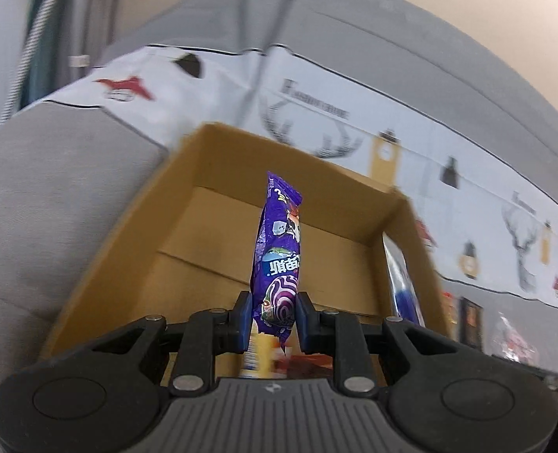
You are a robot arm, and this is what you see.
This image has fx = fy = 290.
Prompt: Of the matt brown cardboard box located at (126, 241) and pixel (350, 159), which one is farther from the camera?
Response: pixel (350, 159)

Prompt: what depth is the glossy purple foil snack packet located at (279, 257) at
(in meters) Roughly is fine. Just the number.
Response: 0.17

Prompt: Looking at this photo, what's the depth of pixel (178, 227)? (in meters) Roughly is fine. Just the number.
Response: 0.33

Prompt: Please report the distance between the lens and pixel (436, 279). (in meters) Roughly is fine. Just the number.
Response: 0.26

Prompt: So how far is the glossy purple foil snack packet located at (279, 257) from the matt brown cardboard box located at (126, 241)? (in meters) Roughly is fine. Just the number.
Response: 0.12

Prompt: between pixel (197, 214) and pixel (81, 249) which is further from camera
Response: pixel (197, 214)

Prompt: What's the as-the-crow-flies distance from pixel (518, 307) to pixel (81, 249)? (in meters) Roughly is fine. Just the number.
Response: 0.76

